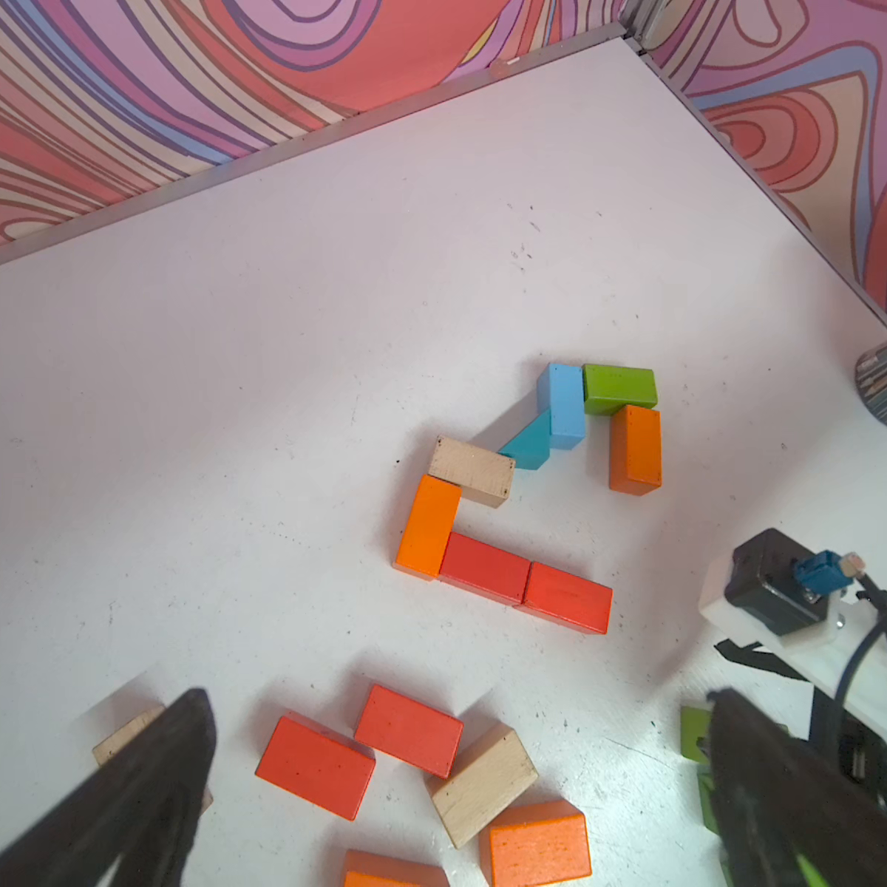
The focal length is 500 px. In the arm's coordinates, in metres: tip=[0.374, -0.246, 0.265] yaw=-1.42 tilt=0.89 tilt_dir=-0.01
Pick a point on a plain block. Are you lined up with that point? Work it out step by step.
Plain block: at (403, 728)
Going straight down, the gripper lands at: (376, 679)
Gap right in the picture ≈ 0.016 m
Gap up in the picture ≈ -0.024 m
Picture right, in the arm's axes = (cos(yaw), sin(yaw)) = (cos(-1.42), sin(-1.42)) = (0.150, -0.989)
Picture up, in the arm's axes = (-sin(yaw), cos(yaw)) = (0.989, 0.150)
Move = gap right * picture right + gap up * picture up = 0.016 * (0.150, -0.989) + (-0.024) * (0.989, 0.150) = (-0.021, -0.019) m
New position = tip + move = (0.374, -0.246) + (-0.021, -0.019) = (0.353, -0.265) m
Distance to move = sqrt((-0.021)^2 + (-0.019)^2) = 0.028 m
Lined up (within 0.02 m)? 0.028 >= 0.02, so no
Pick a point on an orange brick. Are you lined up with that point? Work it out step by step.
Orange brick: at (532, 839)
Going straight down, the gripper lands at: (376, 679)
Gap right in the picture ≈ 0.091 m
Gap up in the picture ≈ -0.076 m
Picture right, in the arm's axes = (cos(yaw), sin(yaw)) = (cos(-1.42), sin(-1.42)) = (0.150, -0.989)
Picture up, in the arm's axes = (-sin(yaw), cos(yaw)) = (0.989, 0.150)
Move = gap right * picture right + gap up * picture up = 0.091 * (0.150, -0.989) + (-0.076) * (0.989, 0.150) = (-0.062, -0.101) m
New position = tip + move = (0.374, -0.246) + (-0.062, -0.101) = (0.312, -0.347) m
Distance to move = sqrt((-0.062)^2 + (-0.101)^2) = 0.119 m
Lined up (within 0.02 m)? 0.119 >= 0.02, so no
